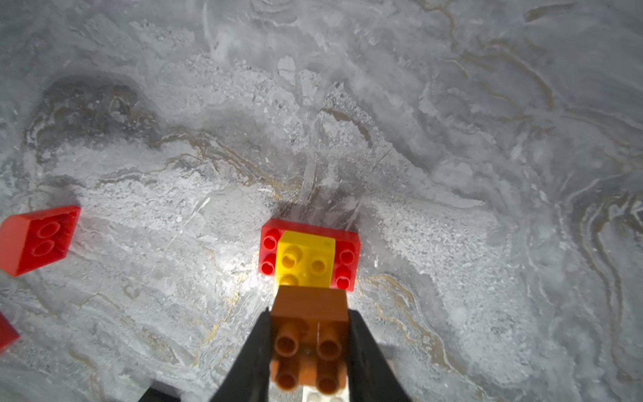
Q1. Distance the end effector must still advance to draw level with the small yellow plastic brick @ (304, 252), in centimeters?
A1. 3.7 centimeters.

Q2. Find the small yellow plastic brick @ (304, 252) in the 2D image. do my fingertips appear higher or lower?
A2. Lower.

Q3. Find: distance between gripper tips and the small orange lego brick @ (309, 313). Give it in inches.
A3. 0.5 inches.

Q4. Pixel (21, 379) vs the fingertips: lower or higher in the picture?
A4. Lower.

